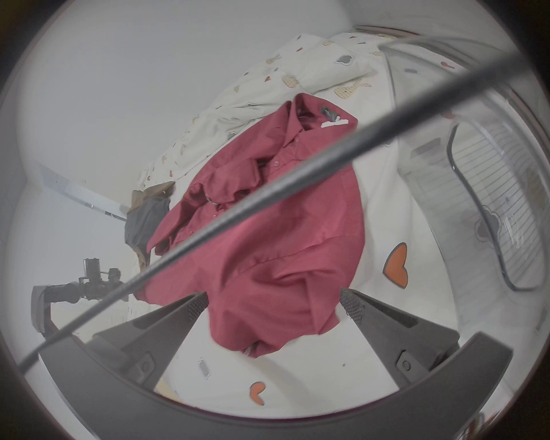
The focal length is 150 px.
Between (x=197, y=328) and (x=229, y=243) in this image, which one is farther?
(x=197, y=328)

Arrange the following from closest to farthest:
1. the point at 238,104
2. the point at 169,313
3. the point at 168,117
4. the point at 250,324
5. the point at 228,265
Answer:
the point at 169,313 → the point at 250,324 → the point at 228,265 → the point at 238,104 → the point at 168,117

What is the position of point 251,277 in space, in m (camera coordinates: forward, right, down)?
(0.144, -0.023, 0.057)

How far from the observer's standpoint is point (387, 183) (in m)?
0.153

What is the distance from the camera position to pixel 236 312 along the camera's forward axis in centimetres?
12.8

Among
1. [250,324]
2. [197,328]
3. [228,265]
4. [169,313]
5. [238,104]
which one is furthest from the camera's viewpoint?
[238,104]

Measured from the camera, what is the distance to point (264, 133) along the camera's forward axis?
0.941 ft

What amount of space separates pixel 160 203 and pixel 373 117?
0.799 metres

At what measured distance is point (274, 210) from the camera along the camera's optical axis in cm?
16.6

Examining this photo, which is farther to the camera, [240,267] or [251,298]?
[240,267]

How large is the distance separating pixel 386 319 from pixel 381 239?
0.366 ft

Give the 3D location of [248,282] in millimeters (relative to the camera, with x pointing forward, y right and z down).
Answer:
(140, -26, 61)

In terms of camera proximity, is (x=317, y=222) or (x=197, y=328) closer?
(x=317, y=222)

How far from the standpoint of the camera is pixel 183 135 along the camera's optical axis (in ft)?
2.764

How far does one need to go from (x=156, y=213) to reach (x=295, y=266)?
0.682 meters

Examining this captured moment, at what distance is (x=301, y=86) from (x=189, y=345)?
657 mm

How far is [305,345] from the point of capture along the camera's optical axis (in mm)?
142

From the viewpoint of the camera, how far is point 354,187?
0.563ft

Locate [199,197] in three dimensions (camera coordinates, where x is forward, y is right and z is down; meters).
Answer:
(0.350, -0.190, -0.060)

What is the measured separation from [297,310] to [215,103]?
99.9 cm

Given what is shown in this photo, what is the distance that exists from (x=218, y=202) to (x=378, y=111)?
1.098 feet

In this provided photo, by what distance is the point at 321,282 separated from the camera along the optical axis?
0.125 meters

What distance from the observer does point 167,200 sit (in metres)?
0.619
